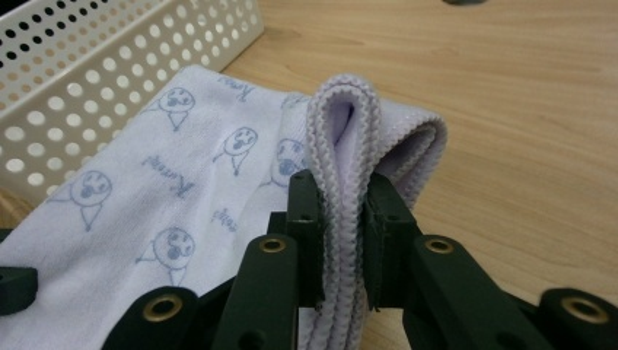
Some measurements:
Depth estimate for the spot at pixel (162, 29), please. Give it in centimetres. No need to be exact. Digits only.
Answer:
25
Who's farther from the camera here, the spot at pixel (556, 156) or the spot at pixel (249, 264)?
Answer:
spot at pixel (556, 156)
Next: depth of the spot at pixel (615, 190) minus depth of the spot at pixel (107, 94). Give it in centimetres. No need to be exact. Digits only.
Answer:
-7
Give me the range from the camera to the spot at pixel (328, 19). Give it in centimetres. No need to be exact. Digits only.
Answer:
33
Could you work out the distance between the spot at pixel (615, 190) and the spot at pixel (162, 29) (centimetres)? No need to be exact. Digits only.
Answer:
31
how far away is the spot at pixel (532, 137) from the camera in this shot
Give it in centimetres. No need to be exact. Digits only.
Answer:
19
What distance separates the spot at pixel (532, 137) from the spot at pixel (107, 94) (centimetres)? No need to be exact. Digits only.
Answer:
29
